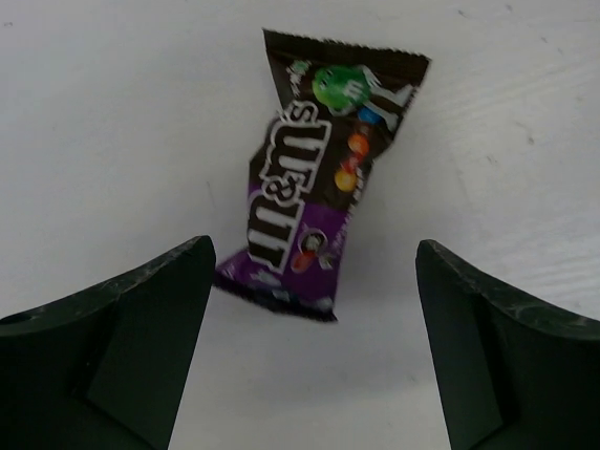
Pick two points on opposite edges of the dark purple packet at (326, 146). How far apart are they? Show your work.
Real size ≈ 10.8 cm
Opposite edges: (295, 311), (347, 44)
Size in the image = √((347 − 295)² + (311 − 44)²) = 272 px
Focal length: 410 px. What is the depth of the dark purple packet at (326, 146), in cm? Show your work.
Depth = focal length × real size ÷ size in the image = 410 × 10.8 ÷ 272 = 16.3 cm
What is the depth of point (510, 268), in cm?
17.9
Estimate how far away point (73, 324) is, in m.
0.07
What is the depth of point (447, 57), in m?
0.17
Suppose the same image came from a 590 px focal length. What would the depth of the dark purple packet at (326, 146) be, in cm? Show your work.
Depth = focal length × real size ÷ size in the image = 590 × 10.8 ÷ 272 = 23.4 cm
